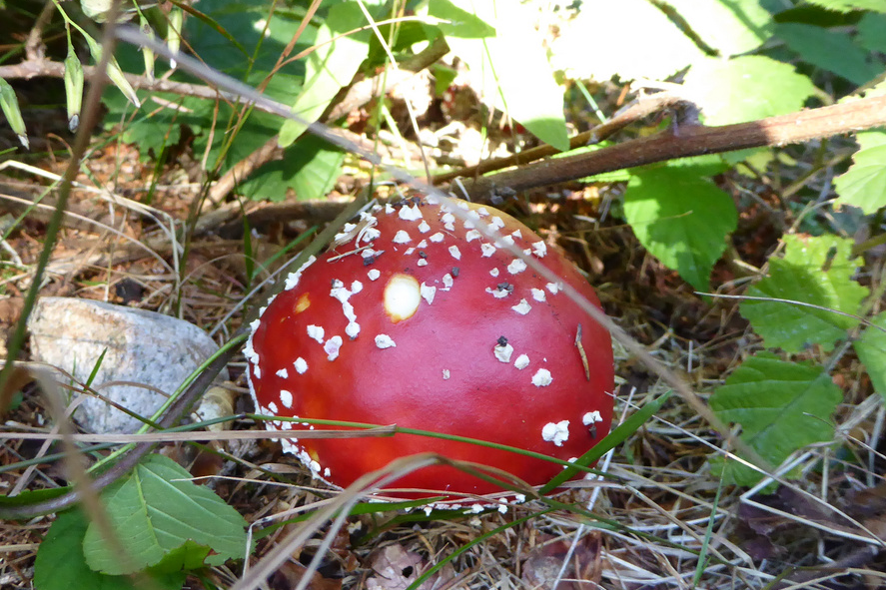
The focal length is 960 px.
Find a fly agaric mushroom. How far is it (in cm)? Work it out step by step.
Location: (435, 352)
Edge pixels: (250, 338), (612, 363)
Size in pixels = sqrt((612 - 250)^2 + (363 - 338)^2) = 363 px
Real size ≈ 9.3 cm
Distance = focal length * real size / size in pixels = 960 * 9.3 / 363 = 24.6 cm
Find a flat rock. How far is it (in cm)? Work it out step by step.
Location: (124, 353)
Edge pixels: (29, 330), (187, 376)
Size in pixels = sqrt((187 - 29)^2 + (376 - 330)^2) = 165 px
Real size ≈ 4.9 cm
Distance = focal length * real size / size in pixels = 960 * 4.9 / 165 = 28.5 cm
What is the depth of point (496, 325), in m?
0.24
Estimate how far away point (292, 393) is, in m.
0.25
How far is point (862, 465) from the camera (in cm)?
29.4
